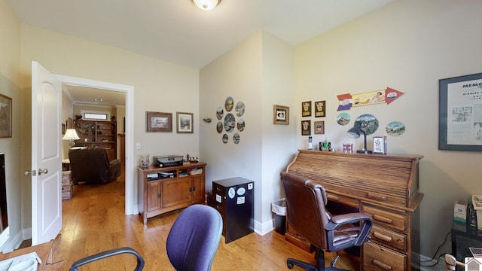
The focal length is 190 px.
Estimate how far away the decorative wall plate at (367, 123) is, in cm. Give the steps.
Edge pixels: (355, 121), (378, 121)
Actual size ≈ 26.7 cm
Size in the image = 378 - 355 = 23 px
Distance from the camera = focal length · actual size / size in the image = 190 · 26.7 / 23 = 220.6 cm
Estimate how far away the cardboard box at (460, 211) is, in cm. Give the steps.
Edge pixels: (460, 201), (459, 221)
Actual size ≈ 16.5 cm
Size in the image = √((460 - 459)² + (221 - 201)²) = 20 px
Distance from the camera = focal length · actual size / size in the image = 190 · 16.5 / 20 = 156.8 cm
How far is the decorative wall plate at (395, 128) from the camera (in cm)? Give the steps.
Edge pixels: (385, 128), (405, 128)
Actual size ≈ 21.4 cm
Size in the image = 405 - 385 = 20 px
Distance from the camera = focal length · actual size / size in the image = 190 · 21.4 / 20 = 203.3 cm
